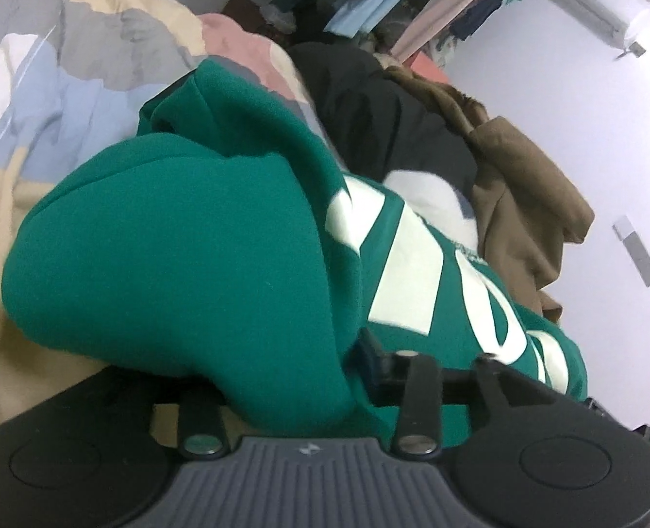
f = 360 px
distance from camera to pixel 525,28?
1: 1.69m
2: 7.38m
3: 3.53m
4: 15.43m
1
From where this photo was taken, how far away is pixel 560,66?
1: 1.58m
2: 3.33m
1
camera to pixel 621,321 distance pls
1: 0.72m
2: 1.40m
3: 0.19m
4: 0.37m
2
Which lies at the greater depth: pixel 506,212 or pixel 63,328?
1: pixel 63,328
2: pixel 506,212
2
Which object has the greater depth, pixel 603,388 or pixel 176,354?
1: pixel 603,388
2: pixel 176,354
1
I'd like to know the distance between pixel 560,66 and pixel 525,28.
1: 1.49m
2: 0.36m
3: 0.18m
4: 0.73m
2
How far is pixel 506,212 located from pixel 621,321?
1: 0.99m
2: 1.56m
2
